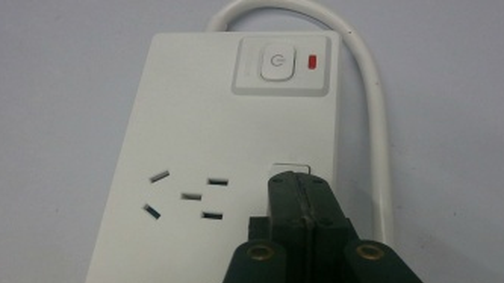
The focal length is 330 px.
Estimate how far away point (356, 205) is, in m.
0.14
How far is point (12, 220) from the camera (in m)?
0.16
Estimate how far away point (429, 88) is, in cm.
14.7
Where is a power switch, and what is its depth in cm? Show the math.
Location: (279, 53)
Opposite edges: (262, 62), (294, 62)
Size in pixels = 294 - 262 = 32 px
Actual size ≈ 1.3 cm
Depth = focal length × actual size / size in pixels = 330 × 1.3 / 32 = 13.4 cm
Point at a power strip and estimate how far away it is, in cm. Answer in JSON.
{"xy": [232, 124], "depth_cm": 12.9}
